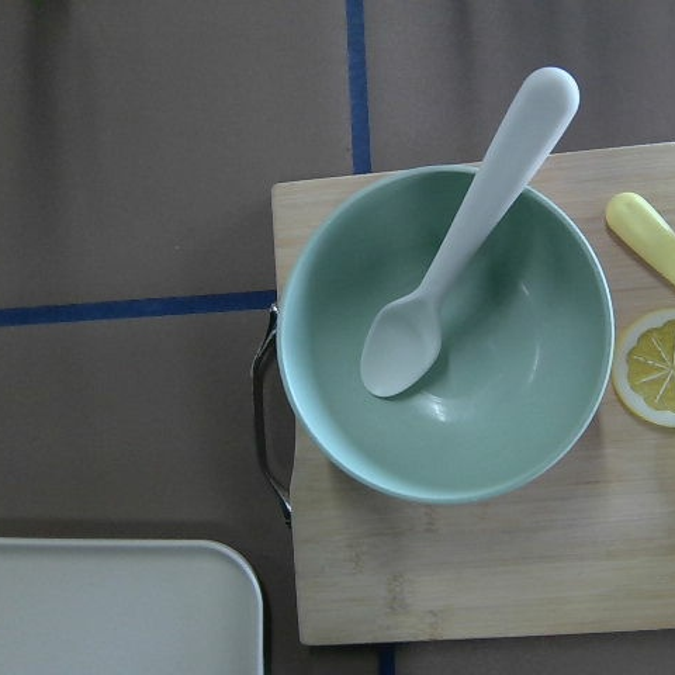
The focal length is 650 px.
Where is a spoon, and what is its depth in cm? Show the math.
Pixel: (401, 345)
Opposite edges: (373, 394), (557, 68)
Size in the image = √((557 - 373)² + (394 - 68)²) = 374 px
Real size ≈ 16.0 cm
Distance from the camera = focal length · real size / size in the image = 650 · 16.0 / 374 = 27.8 cm
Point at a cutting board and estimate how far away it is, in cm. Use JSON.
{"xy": [592, 549], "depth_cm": 32.2}
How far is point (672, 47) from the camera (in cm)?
34.7
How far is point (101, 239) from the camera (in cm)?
36.5
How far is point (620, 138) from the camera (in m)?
0.346
